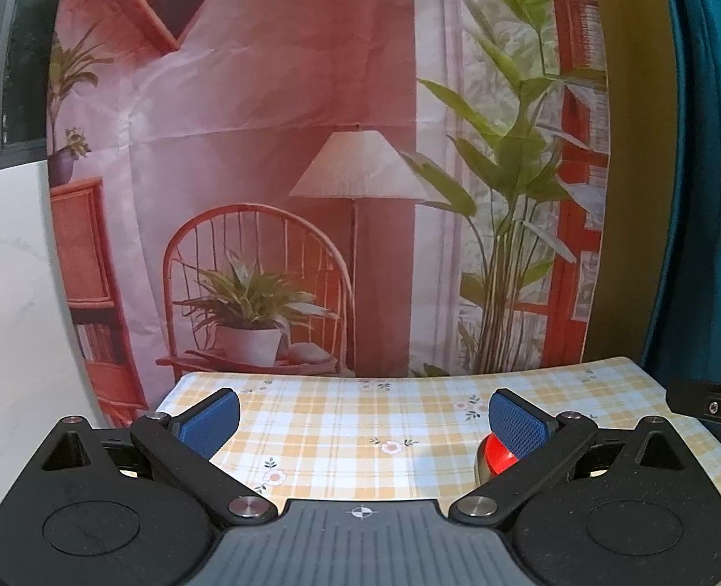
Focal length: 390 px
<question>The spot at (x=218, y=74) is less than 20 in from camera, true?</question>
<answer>No.</answer>
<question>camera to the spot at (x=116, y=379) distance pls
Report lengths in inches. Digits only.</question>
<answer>32.8</answer>
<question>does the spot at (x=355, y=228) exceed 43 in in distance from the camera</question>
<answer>No.</answer>
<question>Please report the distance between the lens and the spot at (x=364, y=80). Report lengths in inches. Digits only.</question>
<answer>23.7</answer>
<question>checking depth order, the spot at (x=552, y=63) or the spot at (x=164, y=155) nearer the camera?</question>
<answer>spot at (x=552, y=63)</answer>
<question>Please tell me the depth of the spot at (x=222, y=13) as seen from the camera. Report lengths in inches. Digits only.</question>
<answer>22.0</answer>
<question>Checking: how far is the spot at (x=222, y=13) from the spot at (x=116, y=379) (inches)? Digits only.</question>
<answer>34.5</answer>
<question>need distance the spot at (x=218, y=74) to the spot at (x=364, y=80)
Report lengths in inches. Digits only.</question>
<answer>10.8</answer>
